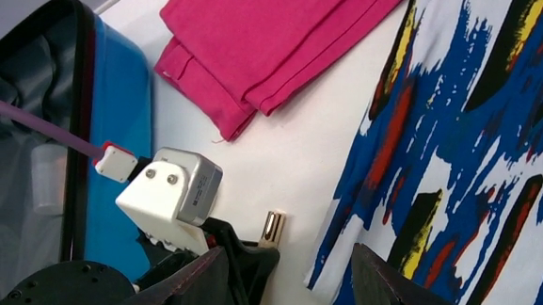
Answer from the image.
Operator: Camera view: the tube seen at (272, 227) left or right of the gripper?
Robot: left
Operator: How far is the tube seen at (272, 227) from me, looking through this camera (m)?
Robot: 0.379
